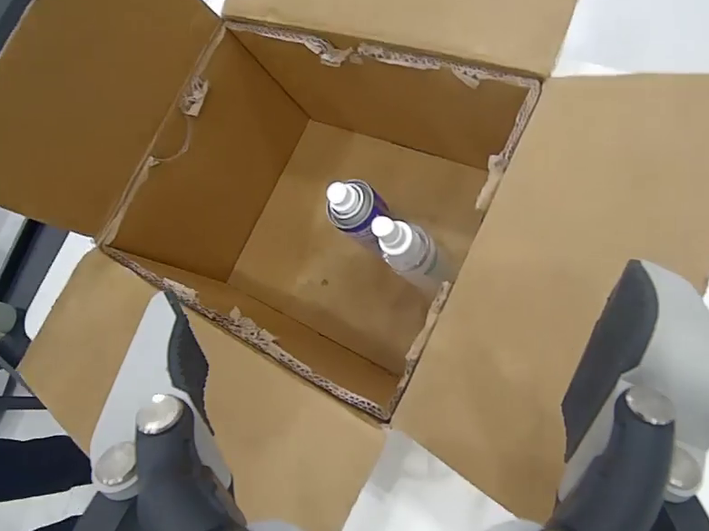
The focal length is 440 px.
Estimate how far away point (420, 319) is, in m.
0.419
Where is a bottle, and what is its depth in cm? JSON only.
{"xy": [409, 249], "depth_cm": 31.7}
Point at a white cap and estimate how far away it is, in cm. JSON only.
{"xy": [344, 199], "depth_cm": 34.6}
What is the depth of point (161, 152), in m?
0.393
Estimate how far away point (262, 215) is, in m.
0.511
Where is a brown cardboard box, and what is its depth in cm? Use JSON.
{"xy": [388, 39], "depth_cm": 31.5}
